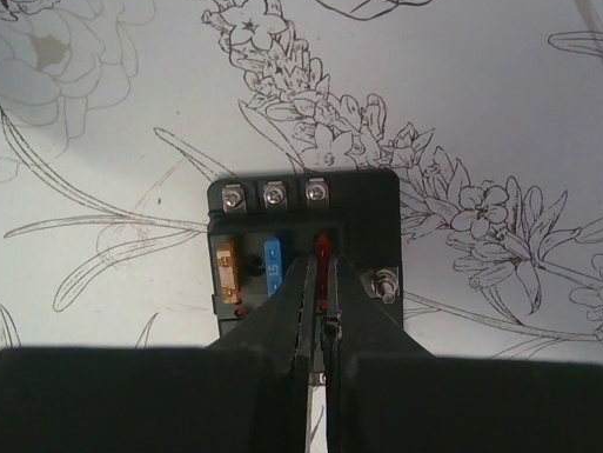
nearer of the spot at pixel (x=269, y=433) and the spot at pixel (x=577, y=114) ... the spot at pixel (x=269, y=433)
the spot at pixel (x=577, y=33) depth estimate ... 0.157 meters
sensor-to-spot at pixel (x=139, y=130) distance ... 0.171 meters
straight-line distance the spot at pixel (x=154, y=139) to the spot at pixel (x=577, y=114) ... 0.157 meters
